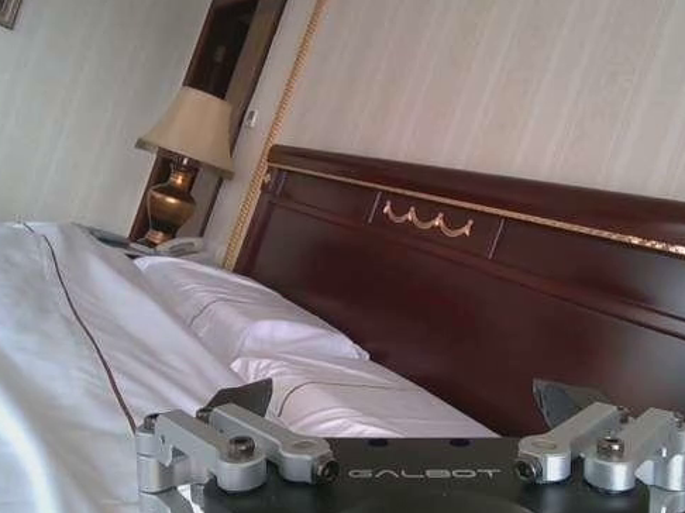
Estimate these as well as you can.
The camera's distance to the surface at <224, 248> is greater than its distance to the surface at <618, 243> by 148 cm.
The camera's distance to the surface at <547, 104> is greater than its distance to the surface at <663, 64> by 20 cm.
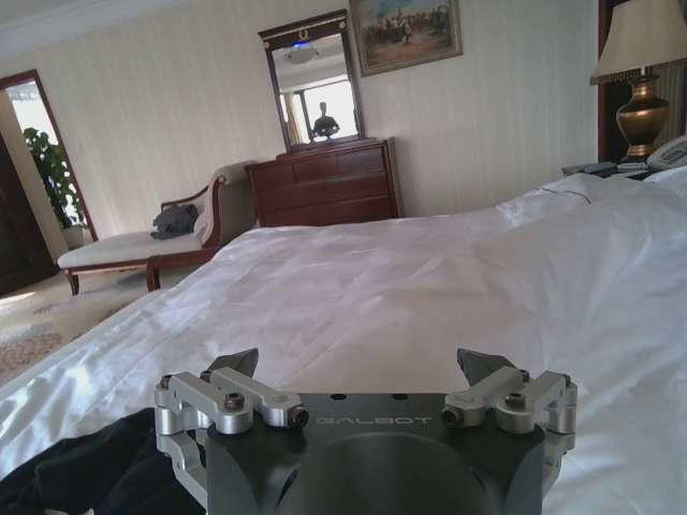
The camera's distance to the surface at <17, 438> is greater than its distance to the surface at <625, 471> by 31 cm.
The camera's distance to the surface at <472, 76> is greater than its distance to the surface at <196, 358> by 239 cm.
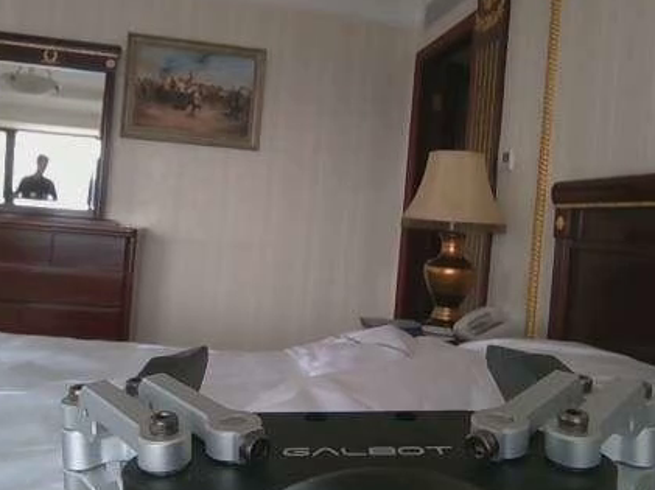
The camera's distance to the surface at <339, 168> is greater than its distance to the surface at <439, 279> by 124 cm.
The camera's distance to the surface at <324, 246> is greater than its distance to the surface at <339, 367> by 240 cm.
